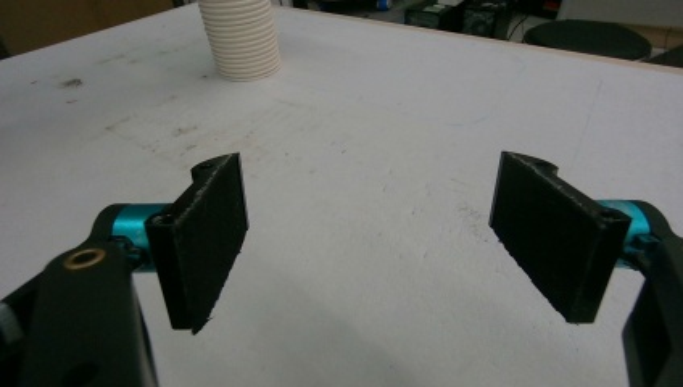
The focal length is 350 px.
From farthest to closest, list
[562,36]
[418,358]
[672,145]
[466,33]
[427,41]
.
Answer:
[466,33] > [562,36] > [427,41] > [672,145] > [418,358]

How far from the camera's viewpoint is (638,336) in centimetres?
6.7

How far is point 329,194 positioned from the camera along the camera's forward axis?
0.235 meters

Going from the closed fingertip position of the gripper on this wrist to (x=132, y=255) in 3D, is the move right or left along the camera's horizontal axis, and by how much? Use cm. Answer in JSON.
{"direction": "left", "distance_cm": 5.5}

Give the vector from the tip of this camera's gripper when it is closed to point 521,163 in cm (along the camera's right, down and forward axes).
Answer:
(4.0, -1.5, -1.7)

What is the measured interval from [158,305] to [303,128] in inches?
6.92

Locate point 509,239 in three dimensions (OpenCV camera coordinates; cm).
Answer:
(4.9, 1.3, 10.1)

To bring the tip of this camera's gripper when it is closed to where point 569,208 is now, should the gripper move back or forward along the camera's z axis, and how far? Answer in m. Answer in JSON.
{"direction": "back", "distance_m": 0.035}

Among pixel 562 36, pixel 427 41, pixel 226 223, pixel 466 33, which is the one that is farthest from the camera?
pixel 466 33

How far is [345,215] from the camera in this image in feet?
0.720

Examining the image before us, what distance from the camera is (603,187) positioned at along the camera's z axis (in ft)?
0.739

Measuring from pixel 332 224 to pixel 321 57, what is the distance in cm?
27.0

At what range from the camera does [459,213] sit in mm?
216

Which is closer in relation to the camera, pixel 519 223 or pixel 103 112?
pixel 519 223

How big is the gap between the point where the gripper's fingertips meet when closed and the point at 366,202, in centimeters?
11.5

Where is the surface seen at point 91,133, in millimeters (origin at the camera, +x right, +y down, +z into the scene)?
(-227, -54, 315)

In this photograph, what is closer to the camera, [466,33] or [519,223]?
[519,223]

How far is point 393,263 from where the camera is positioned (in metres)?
0.191

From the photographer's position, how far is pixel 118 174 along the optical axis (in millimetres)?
265

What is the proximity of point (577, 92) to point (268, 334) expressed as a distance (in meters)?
0.334

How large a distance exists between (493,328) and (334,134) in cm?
18.5

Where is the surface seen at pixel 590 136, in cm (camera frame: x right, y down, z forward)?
(19.2, -4.4, 26.8)

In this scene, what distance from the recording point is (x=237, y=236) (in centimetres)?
10.4

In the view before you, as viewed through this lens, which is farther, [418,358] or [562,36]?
[562,36]

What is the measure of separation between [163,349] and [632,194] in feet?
0.925

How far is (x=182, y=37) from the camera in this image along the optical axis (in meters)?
0.502

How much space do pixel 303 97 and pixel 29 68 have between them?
0.382 m
